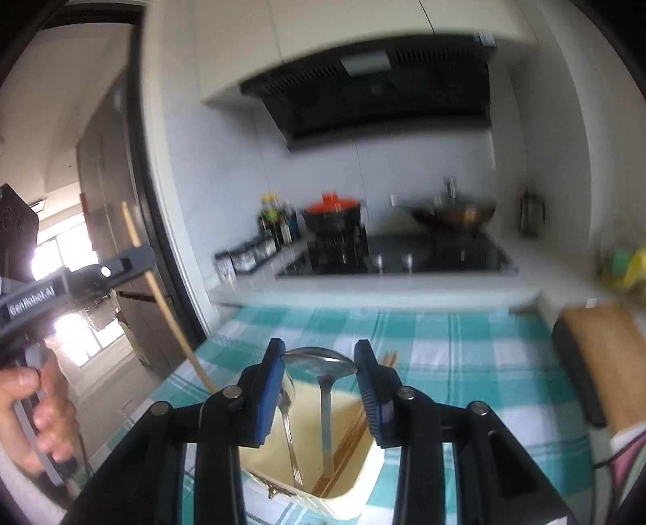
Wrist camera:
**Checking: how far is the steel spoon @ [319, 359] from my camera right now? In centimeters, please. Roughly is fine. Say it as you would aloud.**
eleven centimetres

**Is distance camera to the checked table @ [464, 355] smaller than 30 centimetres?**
no

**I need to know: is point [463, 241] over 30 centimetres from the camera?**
yes

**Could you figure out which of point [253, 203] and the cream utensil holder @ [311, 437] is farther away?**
point [253, 203]

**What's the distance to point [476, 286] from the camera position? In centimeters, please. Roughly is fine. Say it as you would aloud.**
fifty-two centimetres

